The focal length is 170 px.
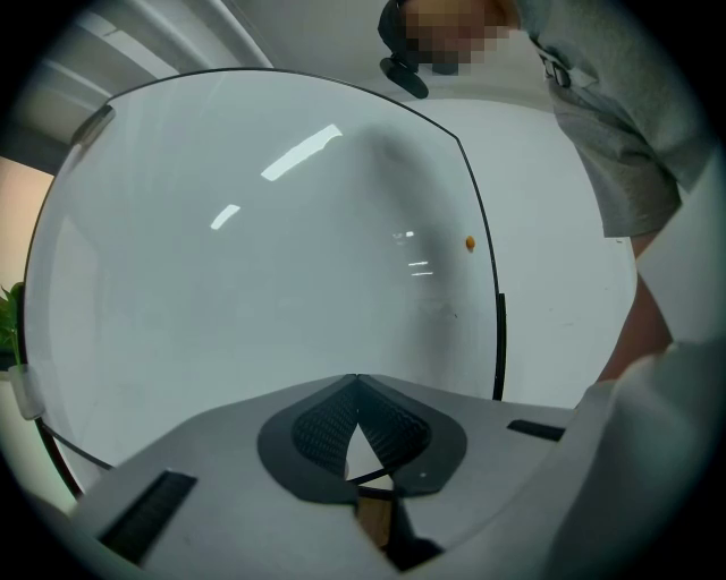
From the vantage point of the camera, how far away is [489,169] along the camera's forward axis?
478 millimetres

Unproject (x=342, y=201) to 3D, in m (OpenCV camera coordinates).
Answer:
(-0.029, -0.130, 0.235)

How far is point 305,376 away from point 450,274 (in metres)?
0.307

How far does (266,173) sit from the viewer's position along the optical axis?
19.4cm

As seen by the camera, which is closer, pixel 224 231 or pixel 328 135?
pixel 224 231

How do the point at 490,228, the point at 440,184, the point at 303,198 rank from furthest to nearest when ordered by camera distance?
1. the point at 490,228
2. the point at 440,184
3. the point at 303,198

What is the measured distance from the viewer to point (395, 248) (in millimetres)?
264

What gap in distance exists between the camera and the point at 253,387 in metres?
0.168

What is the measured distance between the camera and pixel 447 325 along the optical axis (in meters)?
0.298

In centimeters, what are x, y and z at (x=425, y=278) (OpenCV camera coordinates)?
(11.1, -1.9, 28.5)

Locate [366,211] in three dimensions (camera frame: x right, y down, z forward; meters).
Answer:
(0.008, -0.120, 0.250)

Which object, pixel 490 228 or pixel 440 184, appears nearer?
pixel 440 184

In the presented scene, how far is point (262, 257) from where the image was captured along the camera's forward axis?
18.7cm

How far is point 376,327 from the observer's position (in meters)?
0.237

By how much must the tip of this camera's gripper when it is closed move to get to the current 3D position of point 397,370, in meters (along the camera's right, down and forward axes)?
(0.048, 0.074, 0.136)

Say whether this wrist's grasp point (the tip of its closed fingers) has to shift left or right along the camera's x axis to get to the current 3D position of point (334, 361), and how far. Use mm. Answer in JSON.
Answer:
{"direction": "left", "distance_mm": 44}

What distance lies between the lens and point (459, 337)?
31.3cm

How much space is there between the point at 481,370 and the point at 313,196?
50.5 centimetres

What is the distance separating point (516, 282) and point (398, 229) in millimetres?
470

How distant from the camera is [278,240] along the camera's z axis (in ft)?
0.644

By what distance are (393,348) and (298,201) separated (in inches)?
9.85

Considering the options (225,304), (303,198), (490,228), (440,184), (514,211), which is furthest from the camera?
(514,211)

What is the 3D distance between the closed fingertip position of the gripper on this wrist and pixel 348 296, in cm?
12.6

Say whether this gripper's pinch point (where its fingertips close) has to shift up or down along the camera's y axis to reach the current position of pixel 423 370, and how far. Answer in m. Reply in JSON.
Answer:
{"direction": "down", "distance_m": 0.088}

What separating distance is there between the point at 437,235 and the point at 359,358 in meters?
0.268

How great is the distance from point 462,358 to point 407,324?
17.2cm

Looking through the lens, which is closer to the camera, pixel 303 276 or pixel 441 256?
pixel 303 276
